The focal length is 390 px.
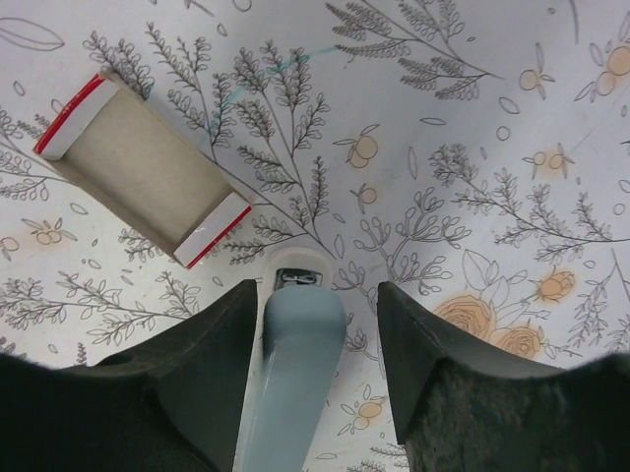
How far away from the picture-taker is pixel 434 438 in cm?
7.4

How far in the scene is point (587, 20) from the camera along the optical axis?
0.501 ft

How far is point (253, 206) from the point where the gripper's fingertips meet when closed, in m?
0.043

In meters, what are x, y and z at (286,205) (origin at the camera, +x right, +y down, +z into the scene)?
(-0.013, -0.015, 0.161)

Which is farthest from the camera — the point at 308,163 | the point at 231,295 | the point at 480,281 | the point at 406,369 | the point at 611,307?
the point at 611,307

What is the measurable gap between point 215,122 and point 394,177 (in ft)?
0.249

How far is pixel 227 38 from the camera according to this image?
5.33 inches

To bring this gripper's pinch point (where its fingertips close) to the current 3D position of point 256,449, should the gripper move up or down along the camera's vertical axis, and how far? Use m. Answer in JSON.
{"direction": "down", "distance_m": 0.063}

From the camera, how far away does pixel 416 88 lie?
0.152 metres

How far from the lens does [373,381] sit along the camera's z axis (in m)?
0.204

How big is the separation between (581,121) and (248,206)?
0.150 meters

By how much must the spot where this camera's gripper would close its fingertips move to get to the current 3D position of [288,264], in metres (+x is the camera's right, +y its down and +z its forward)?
(-0.012, -0.008, 0.022)

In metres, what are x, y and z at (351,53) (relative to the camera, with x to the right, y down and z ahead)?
(0.013, -0.070, 0.144)

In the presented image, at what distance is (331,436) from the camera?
0.214 meters

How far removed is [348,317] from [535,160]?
11.1 cm

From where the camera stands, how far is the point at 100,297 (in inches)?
6.43

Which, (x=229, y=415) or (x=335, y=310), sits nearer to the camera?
(x=229, y=415)

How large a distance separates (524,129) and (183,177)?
0.472 feet

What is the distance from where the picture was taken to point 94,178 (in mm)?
144

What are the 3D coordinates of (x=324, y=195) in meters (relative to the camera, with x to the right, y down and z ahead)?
(0.002, -0.019, 0.162)

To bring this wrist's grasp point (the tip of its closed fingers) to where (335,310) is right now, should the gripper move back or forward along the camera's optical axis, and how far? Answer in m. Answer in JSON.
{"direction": "back", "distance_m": 0.018}

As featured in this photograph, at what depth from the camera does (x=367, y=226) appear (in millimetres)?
171

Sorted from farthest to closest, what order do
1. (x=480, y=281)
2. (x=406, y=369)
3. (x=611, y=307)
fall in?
(x=611, y=307), (x=480, y=281), (x=406, y=369)

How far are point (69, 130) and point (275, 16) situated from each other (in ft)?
0.271

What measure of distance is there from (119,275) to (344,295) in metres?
0.098

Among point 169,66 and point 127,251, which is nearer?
point 169,66
